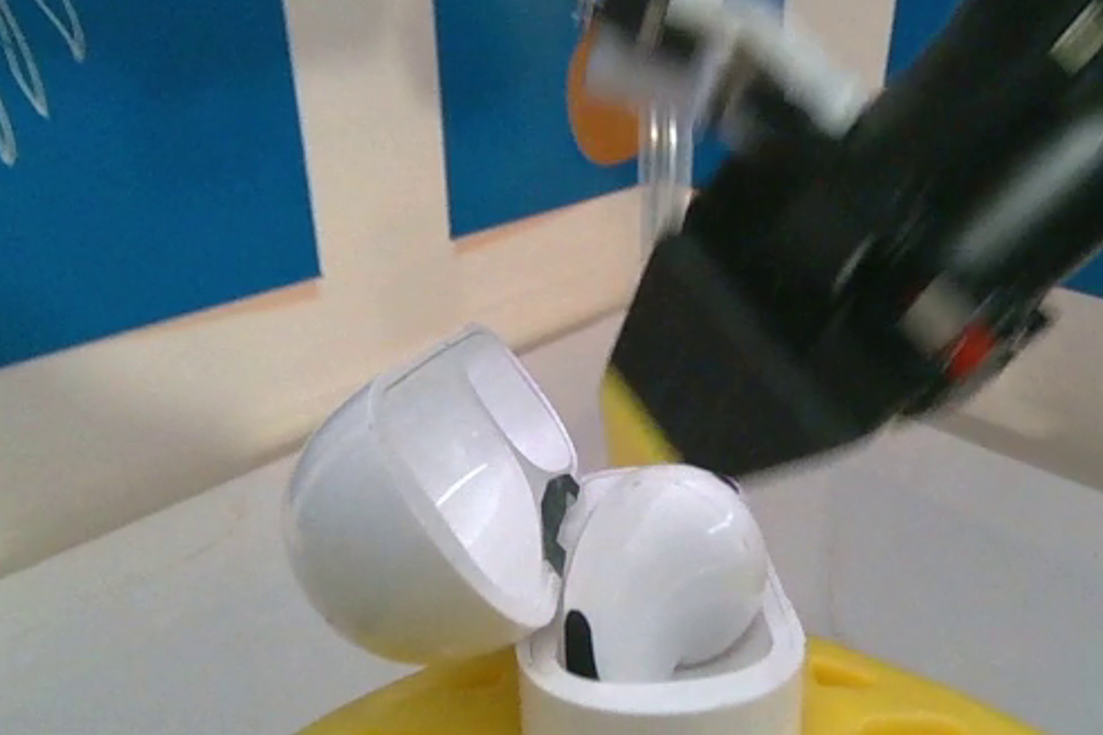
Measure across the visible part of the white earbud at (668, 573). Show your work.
True span ≈ 1.5 cm
Endpoints: (565, 576), (767, 571)
Span in pixels = sqrt((767 - 565)^2 + (576 - 571)^2) = 202 px
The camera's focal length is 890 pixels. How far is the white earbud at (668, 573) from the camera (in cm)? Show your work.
Depth = focal length * true span / span in pixels = 890 * 1.5 / 202 = 6.6 cm
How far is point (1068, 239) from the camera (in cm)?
16.3
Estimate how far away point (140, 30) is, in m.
0.543
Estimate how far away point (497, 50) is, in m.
0.755
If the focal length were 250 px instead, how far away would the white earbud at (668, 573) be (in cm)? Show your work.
Depth = focal length * true span / span in pixels = 250 * 1.5 / 202 = 1.9 cm
